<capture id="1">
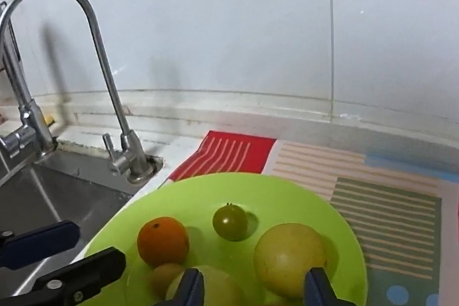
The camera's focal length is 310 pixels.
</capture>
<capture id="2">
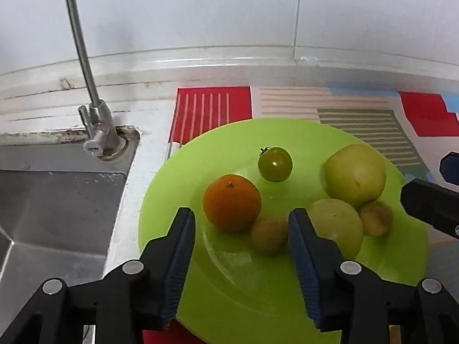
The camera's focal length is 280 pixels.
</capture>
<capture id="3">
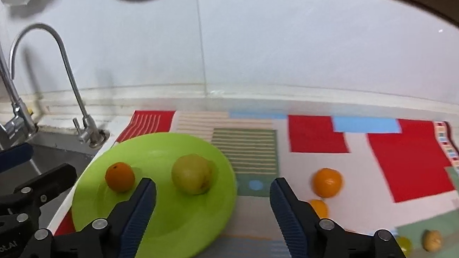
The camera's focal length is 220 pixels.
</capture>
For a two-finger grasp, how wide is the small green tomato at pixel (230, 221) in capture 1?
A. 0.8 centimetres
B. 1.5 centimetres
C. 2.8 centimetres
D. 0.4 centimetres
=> C
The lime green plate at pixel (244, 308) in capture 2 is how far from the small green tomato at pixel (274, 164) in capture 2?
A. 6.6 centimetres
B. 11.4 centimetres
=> B
